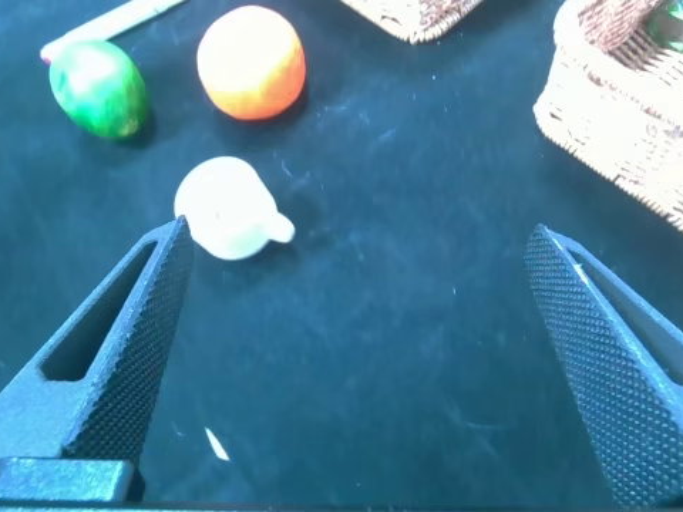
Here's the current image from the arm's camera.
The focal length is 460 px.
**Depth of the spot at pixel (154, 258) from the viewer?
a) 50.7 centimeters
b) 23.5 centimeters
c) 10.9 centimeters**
c) 10.9 centimeters

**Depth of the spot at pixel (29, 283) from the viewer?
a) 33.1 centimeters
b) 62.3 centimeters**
a) 33.1 centimeters

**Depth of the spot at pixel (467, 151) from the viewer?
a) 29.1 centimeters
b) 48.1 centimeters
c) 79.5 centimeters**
a) 29.1 centimeters

